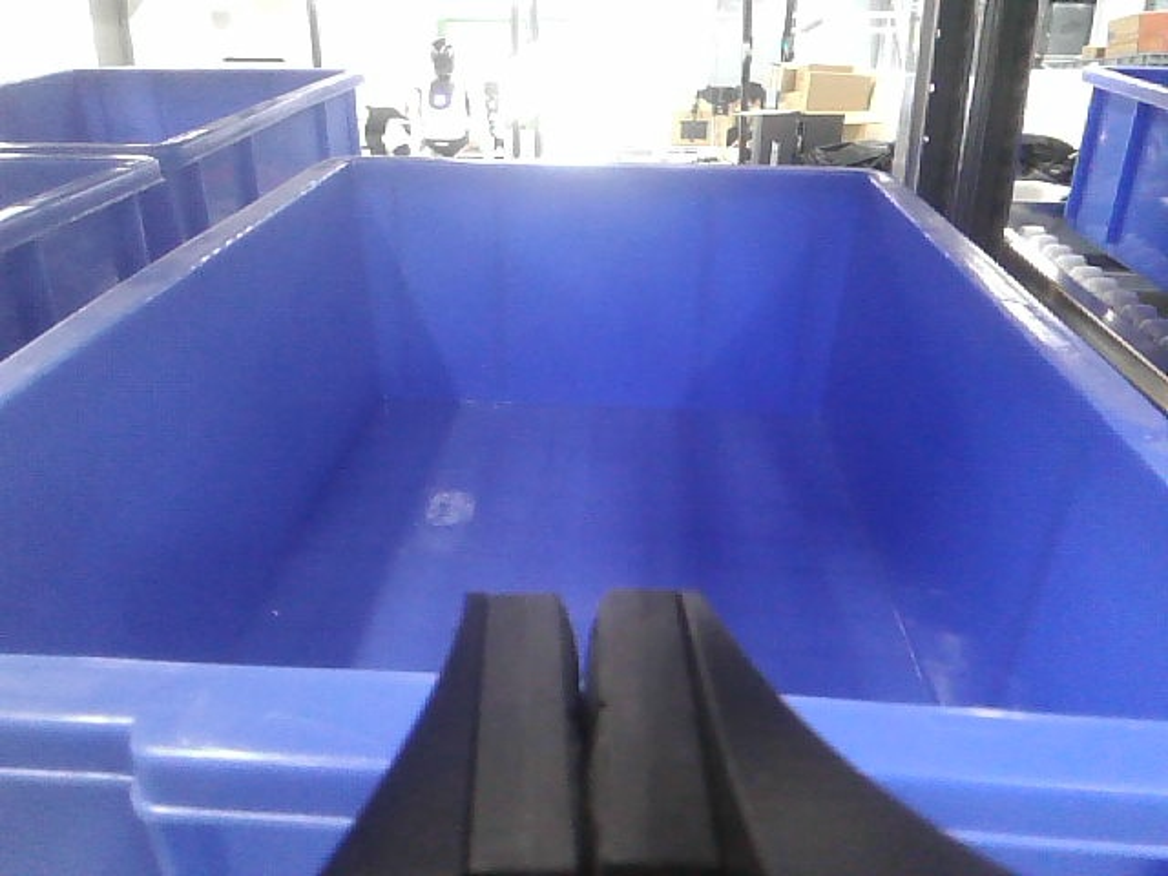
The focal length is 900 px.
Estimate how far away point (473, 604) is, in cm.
10.6
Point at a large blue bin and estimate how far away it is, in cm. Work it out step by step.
Location: (1117, 205)
Edges: (1116, 68), (1116, 258)
Span in the image = 258 - 68 = 190 px
True span ~ 18.3 cm
Distance = focal length * true span / span in the image = 900 * 18.3 / 190 = 86.7 cm
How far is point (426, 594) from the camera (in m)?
0.441
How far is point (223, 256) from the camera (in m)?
0.404
